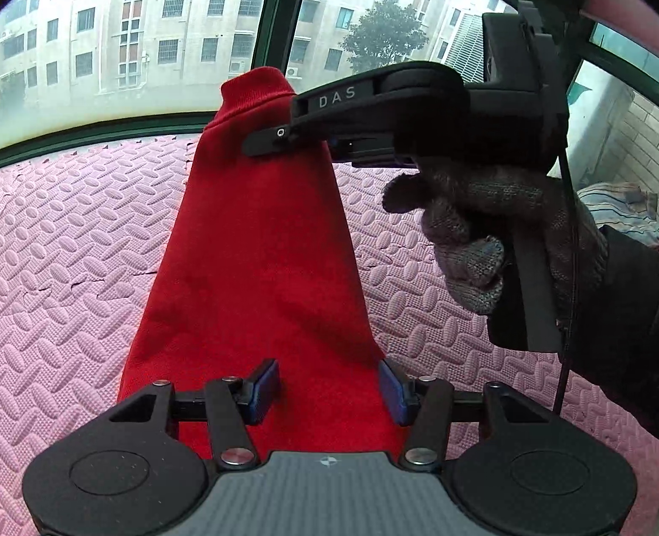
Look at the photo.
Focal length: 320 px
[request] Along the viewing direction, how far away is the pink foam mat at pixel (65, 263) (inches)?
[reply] 8.1 inches
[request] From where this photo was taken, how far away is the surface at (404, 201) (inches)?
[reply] 6.5 inches
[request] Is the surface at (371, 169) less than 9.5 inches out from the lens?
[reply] No
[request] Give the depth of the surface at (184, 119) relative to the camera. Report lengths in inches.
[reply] 17.1 inches
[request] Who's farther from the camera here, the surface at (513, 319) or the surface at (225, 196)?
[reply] The surface at (225, 196)
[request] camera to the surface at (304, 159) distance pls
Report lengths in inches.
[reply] 7.3 inches
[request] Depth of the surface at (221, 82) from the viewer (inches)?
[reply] 17.0 inches
